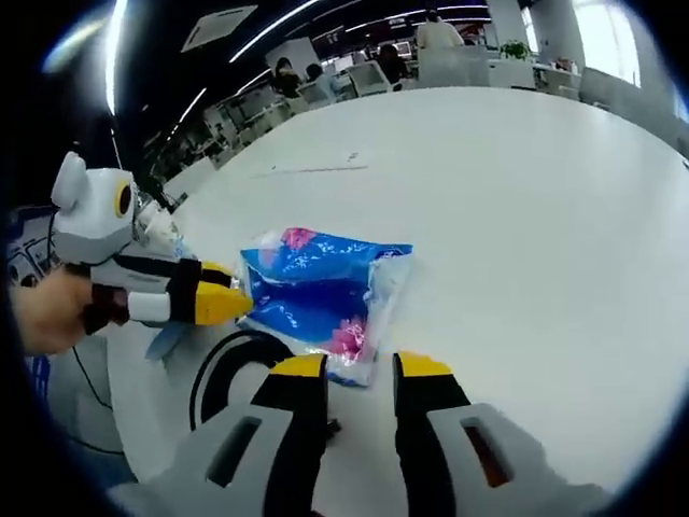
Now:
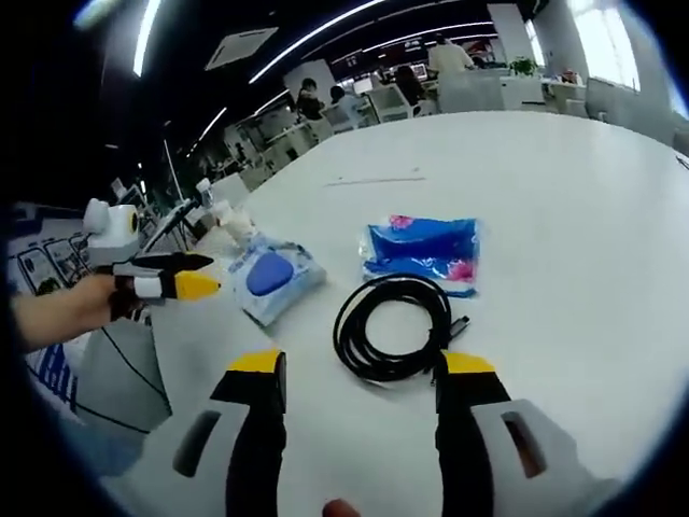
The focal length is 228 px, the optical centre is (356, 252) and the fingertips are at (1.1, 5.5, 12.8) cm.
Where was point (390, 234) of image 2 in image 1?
[268, 264]
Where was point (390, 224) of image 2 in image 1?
[282, 244]
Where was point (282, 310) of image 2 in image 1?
[170, 346]
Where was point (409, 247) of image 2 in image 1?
[283, 289]
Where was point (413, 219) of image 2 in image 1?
[315, 235]
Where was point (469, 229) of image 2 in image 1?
[365, 278]
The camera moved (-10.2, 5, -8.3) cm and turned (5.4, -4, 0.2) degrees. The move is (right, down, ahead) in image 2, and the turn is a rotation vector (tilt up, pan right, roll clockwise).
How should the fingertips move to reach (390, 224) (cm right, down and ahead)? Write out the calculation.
Same point in image 1: (282, 244)
Lens distortion: small
Without the rotation = (282, 244) rotated by (-5.4, 4, -0.2) degrees = (299, 266)
Shift in x = 299 - 390 = -91 px
Pixels from centre = 299 - 356 = -57 px
Depth = (focal length * move right - pixels from centre * move ahead) / shift = (228 * (-10.2) - (-57) * (-8.3)) / (-91) = (-2325.6 - 473.1) / (-91) = -2798.7 / (-91) = 30.8 cm
Right of the camera ≈ 4.7 cm
Down from the camera ≈ -3.9 cm
Offset = (right, down, depth) - fingertips = (4.7, -3.9, 30.8) - (1.1, 5.5, 12.8) = (3.6, -9.4, 18.0) cm
Between the fingers? no
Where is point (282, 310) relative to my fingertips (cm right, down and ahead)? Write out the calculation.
Same point in image 1: (170, 346)
Lens distortion: too large to triangulate
Estimated depth ≈ 27.5 cm
Right of the camera ≈ -9.5 cm
Down from the camera ≈ 7.4 cm
Offset = (right, down, depth) - fingertips = (-9.5, 7.4, 27.5) - (1.1, 5.5, 12.8) = (-10.6, 1.9, 14.7) cm
Between the fingers? no
